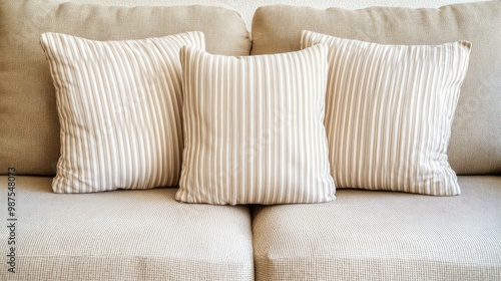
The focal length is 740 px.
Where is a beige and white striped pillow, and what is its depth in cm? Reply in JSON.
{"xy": [392, 113], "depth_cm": 205.8}
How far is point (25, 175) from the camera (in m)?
2.24
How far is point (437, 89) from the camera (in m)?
2.06
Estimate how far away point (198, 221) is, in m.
1.90
